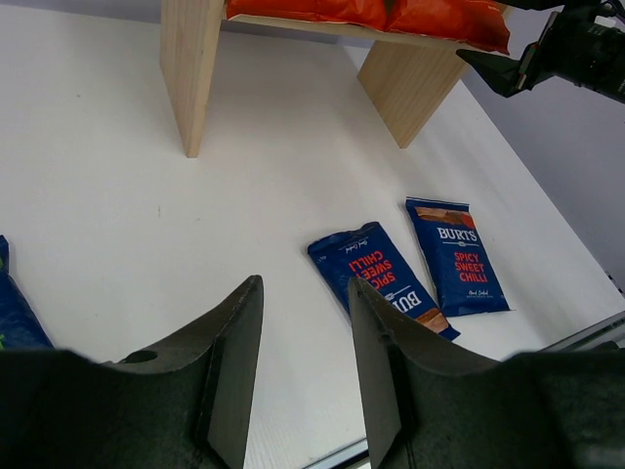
Prompt: Guess the length of the bag at pixel <461, 271>. In cm, please. Round it. Leave out the unit.
Response: 19

Prompt: Tell me the distance from the viewpoint to the bag at pixel <461, 271>. In cm, please. Round it. Leave out the unit.
Response: 56

